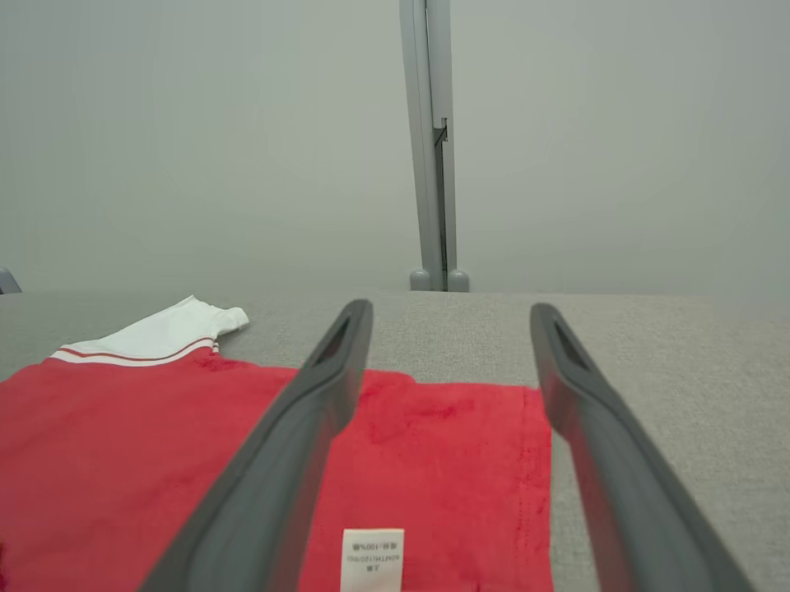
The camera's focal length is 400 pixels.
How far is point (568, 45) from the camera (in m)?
0.528
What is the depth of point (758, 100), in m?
0.529
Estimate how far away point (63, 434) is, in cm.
26.3
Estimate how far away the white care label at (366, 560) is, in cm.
16.7
